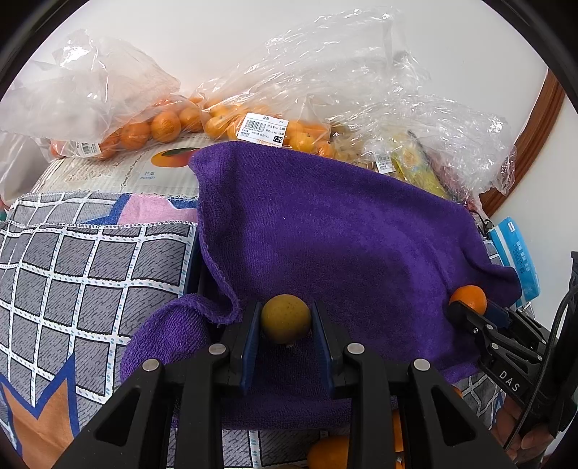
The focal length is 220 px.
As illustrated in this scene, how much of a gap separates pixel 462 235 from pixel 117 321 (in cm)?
38.0

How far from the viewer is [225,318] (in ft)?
0.341

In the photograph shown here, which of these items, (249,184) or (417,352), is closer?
(417,352)

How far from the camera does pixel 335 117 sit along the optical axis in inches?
9.69

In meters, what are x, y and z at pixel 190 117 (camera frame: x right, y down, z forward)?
(-0.121, -0.172, 0.230)

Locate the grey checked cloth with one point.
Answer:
(72, 274)

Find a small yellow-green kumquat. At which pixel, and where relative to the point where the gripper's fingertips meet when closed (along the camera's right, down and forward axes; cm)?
(285, 318), offset (0.1, -0.2, -2.6)

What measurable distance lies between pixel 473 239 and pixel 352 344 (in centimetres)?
27.8

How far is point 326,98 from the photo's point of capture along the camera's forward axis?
0.228 meters

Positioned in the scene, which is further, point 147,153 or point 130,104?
point 147,153

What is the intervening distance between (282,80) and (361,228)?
0.642 feet

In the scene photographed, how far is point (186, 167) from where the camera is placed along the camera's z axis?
202mm

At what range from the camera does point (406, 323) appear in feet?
0.506

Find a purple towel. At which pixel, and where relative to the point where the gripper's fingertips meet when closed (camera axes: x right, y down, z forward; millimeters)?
[325, 235], offset (35, -48, 55)

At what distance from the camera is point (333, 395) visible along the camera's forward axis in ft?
0.210

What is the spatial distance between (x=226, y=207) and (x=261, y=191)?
46 millimetres

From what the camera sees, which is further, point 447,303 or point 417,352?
point 447,303

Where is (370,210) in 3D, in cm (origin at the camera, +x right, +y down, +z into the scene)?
(9.2, -4.3, 22.3)

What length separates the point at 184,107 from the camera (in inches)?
8.91

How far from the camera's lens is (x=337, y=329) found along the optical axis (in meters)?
0.089
